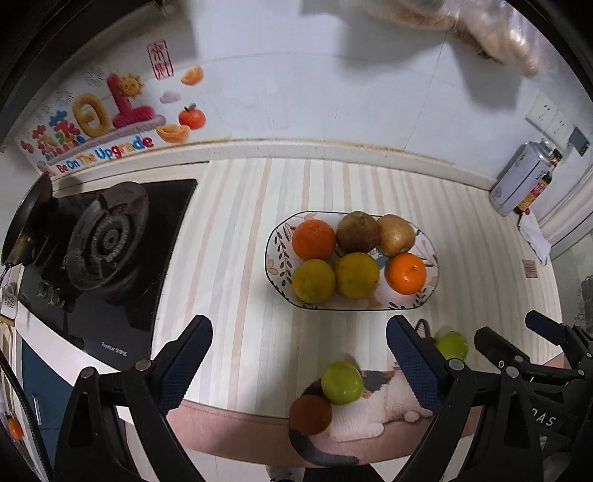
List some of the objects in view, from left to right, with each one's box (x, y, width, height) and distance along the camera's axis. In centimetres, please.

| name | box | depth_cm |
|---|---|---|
| patterned oval plate | [265, 211, 174, 100] | 34.1 |
| brown round fruit | [289, 394, 43, 42] | 21.8 |
| orange fruit | [292, 219, 44, 42] | 30.8 |
| yellow-green citrus fruit | [292, 259, 44, 45] | 27.8 |
| green apple | [321, 362, 43, 43] | 23.3 |
| yellow-green citrus fruit | [334, 252, 46, 47] | 27.8 |
| brown round fruit | [336, 211, 44, 43] | 30.7 |
| brown round fruit | [377, 214, 38, 43] | 30.3 |
| orange fruit | [385, 252, 41, 43] | 29.0 |
| green apple | [435, 331, 33, 30] | 25.0 |

